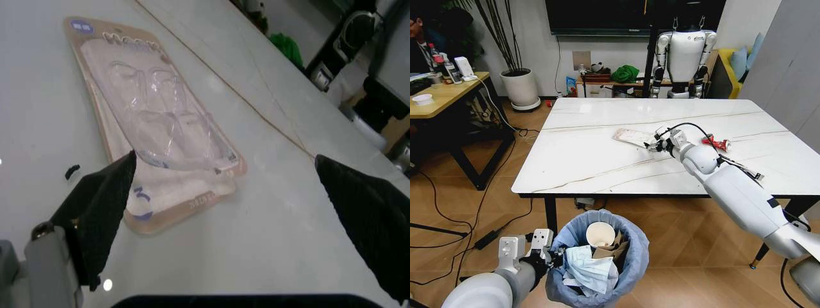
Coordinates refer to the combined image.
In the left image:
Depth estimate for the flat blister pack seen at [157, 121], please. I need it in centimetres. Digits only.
17.8
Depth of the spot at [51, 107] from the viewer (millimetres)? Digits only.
143
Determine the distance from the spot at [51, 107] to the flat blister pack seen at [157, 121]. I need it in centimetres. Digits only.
7.5
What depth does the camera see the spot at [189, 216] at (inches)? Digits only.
6.0
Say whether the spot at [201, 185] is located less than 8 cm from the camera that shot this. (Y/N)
N
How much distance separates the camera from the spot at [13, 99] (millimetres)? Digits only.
133
